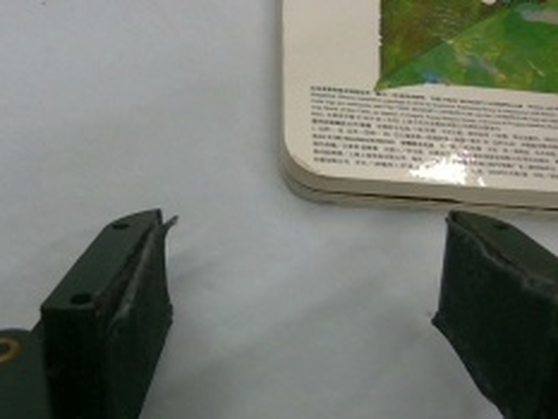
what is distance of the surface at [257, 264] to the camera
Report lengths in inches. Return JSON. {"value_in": 4.6}
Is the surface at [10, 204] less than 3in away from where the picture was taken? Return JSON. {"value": false}
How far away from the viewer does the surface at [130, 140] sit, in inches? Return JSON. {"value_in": 5.0}
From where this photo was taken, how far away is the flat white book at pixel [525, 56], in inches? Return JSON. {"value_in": 5.7}
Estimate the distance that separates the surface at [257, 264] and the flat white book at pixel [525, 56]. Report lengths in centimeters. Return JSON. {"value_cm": 9.5}
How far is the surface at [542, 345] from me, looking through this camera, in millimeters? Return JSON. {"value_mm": 68}
